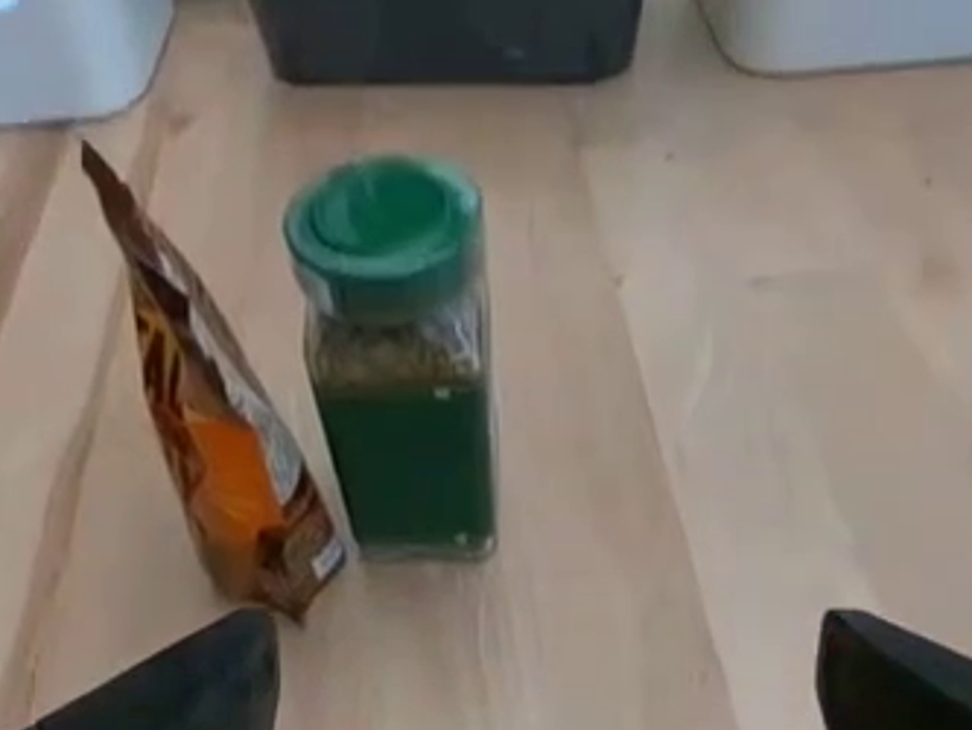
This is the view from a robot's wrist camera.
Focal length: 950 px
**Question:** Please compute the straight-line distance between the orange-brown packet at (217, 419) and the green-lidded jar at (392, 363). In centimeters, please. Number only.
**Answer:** 4.1

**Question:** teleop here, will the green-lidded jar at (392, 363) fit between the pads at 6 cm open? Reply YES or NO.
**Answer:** YES.

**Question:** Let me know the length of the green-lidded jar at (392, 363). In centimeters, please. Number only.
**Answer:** 10.9

